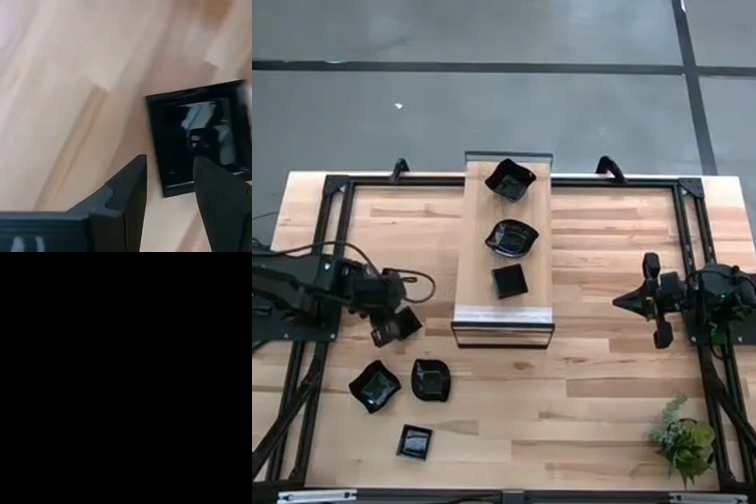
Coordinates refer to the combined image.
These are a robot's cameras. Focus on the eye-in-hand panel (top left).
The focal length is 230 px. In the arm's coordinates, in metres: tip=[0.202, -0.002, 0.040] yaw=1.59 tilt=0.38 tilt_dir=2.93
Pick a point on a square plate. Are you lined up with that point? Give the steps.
Square plate: at (202, 136)
Spot straight below the gripper: (164, 158)
Gap right in the picture ≈ 0.024 m
Gap up in the picture ≈ 0.014 m
Picture right, in the arm's axes = (cos(yaw), sin(yaw)) = (cos(1.59), sin(1.59)) = (-0.019, 1.000)
Picture up, in the arm's axes = (-sin(yaw), cos(yaw)) = (-1.000, -0.019)
Move = gap right × picture right + gap up × picture up = 0.024 × (-0.019, 1.000) + 0.014 × (-1.000, -0.019) = (-0.014, 0.024) m
Goal = tip + move = (0.202, -0.002) + (-0.014, 0.024) = (0.188, 0.022) m
Distance to move = √((-0.014)² + 0.024²) = 0.028 m
Lined up (within 0.02 m)? 0.028 ≥ 0.02, so no
